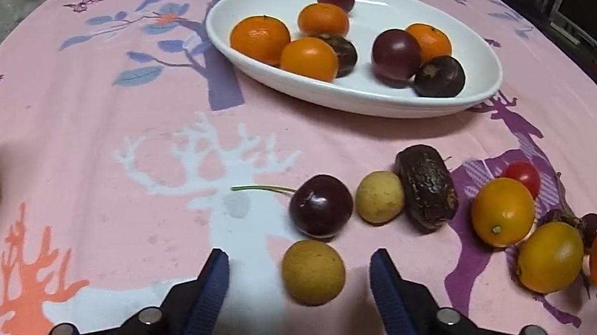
A caption banner slides in from one edge of the photo. From which edge, top or bottom, must it come to cover the small yellow fruit near 312,269 before the dark cherry near 321,208? Answer: Bottom
If the photo were rotated 90 degrees clockwise, which would be further left: the dark cherry near 321,208 or the small yellow fruit near 312,269? Answer: The small yellow fruit
